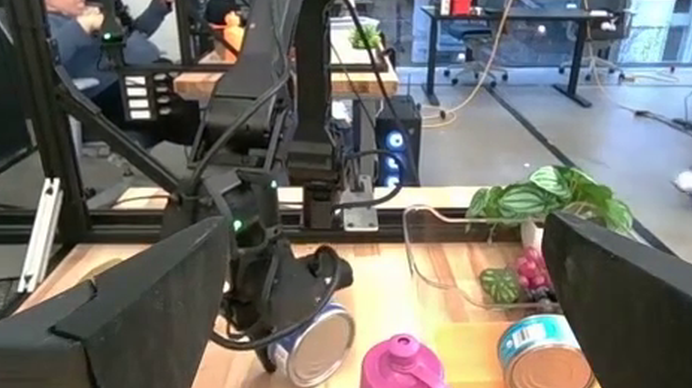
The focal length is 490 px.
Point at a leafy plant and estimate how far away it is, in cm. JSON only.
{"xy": [558, 190], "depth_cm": 61.1}
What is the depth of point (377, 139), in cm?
249.3
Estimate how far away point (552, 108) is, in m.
4.263
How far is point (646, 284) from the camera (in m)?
0.075
